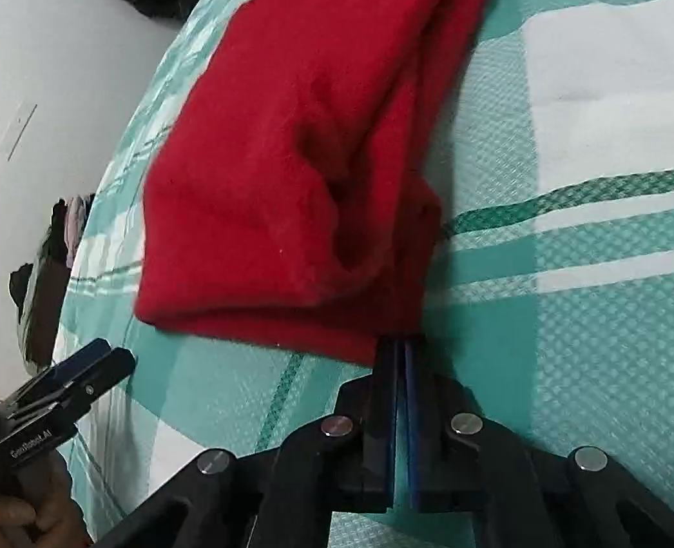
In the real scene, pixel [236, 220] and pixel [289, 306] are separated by 0.041 meters, point to point.
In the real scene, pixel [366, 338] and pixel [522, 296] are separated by 0.046 meters, point to point.
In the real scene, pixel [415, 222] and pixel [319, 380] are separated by 0.057 meters, point to point.
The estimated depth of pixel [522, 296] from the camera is 0.085 meters.
